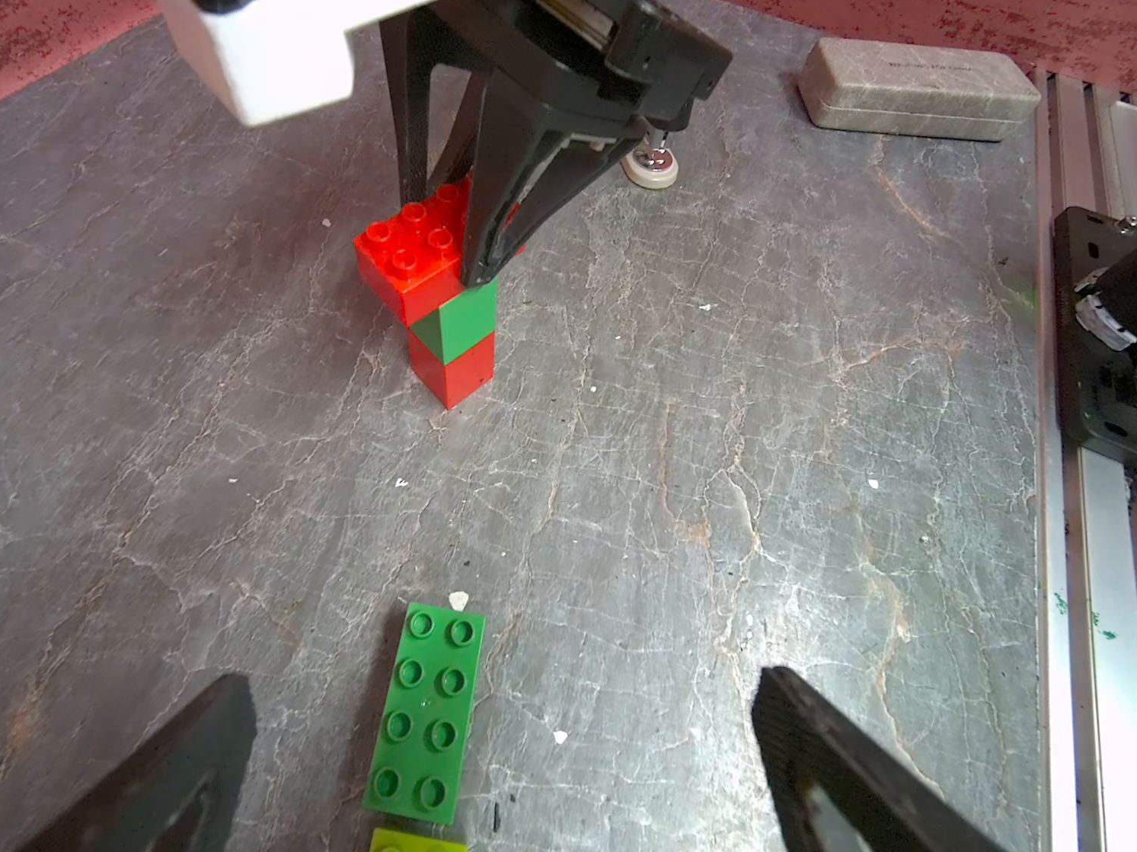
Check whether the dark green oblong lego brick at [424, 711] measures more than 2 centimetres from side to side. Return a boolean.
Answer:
true
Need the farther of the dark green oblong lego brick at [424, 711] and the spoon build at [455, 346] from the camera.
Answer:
the spoon build
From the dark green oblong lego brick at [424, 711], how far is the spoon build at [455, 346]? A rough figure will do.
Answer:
~14 centimetres
